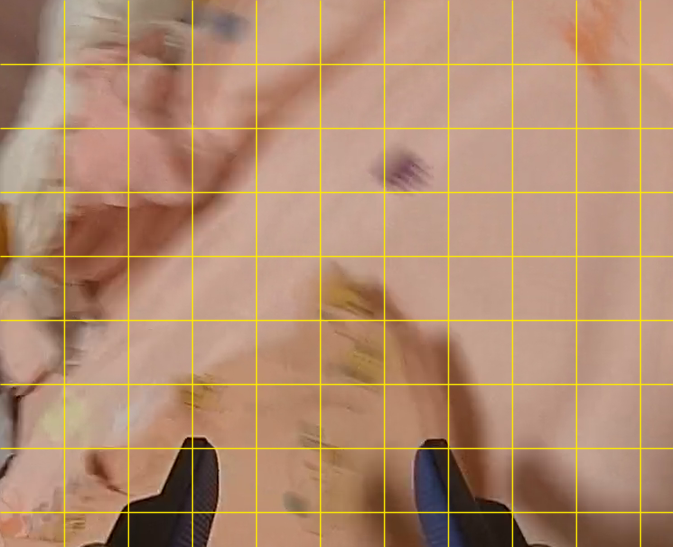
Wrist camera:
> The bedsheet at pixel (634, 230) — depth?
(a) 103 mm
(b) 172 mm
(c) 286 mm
(b)
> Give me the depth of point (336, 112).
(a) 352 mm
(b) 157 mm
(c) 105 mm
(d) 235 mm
(a)
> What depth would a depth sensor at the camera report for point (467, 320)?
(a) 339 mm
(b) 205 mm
(b)
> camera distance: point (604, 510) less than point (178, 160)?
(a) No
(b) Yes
(b)
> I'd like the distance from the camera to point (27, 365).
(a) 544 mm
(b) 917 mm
(a)
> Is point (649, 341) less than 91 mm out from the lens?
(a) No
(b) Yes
(a)
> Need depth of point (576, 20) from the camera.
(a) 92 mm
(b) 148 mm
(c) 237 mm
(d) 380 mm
(c)
